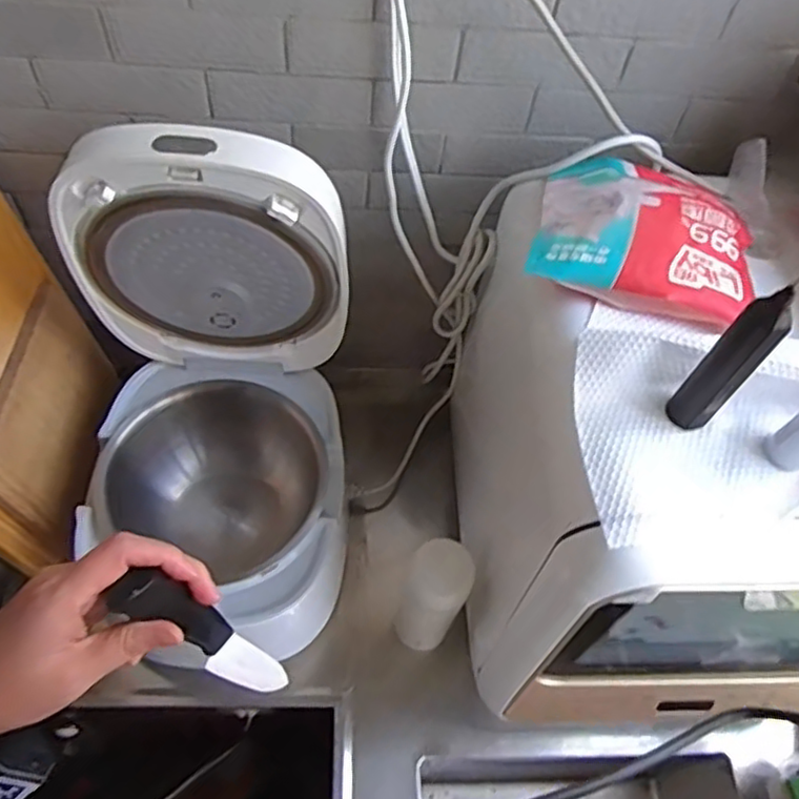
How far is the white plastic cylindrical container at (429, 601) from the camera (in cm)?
72.3
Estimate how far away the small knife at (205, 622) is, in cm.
41.5
